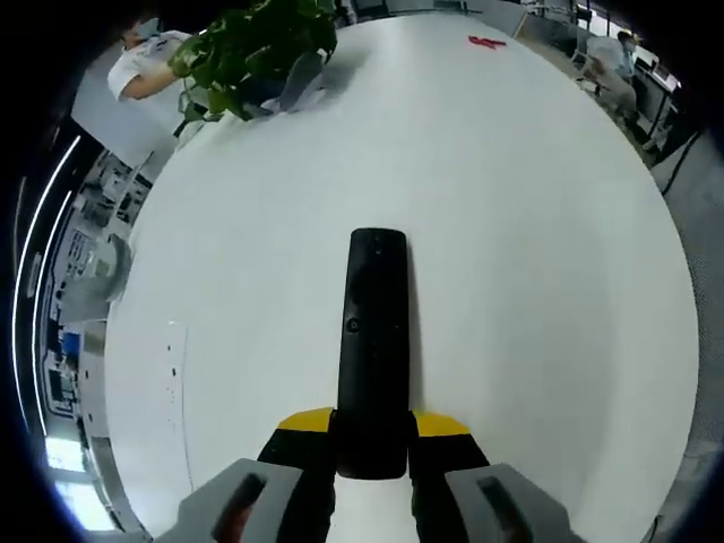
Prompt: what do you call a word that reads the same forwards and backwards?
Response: It's called a palindrome, like "level".

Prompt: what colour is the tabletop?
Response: white

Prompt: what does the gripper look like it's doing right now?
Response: It seems to be gripping one end of a long dark object on the table.

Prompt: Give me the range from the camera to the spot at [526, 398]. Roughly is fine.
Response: Roughly 12cm.

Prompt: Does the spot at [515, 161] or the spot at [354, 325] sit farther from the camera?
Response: The spot at [515, 161].

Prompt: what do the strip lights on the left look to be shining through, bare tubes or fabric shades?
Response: bare tubes or strips

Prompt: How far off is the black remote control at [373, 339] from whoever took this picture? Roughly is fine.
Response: Roughly 12cm.

